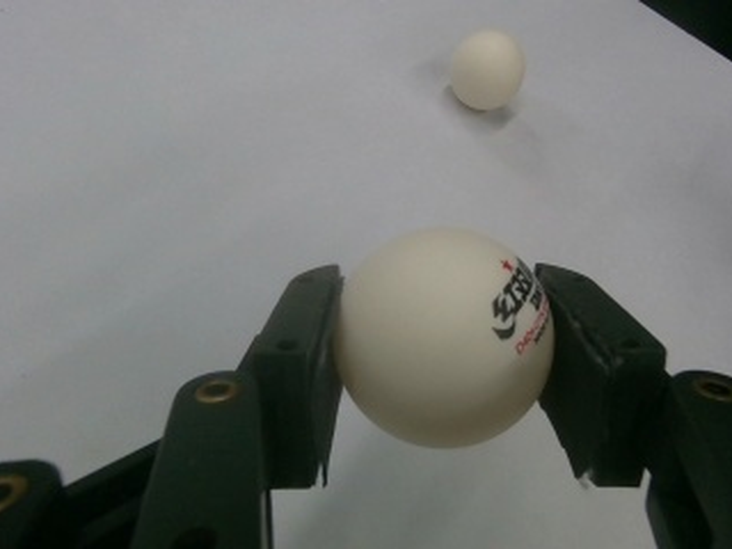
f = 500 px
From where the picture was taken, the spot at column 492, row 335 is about 6 cm away.
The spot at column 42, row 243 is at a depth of 18 cm.
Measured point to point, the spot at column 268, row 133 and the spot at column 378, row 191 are 6 cm apart.
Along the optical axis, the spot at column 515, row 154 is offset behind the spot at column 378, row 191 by 4 cm.
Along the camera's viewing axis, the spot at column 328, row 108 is 25 cm out.
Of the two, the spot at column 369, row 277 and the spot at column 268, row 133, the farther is the spot at column 268, row 133.
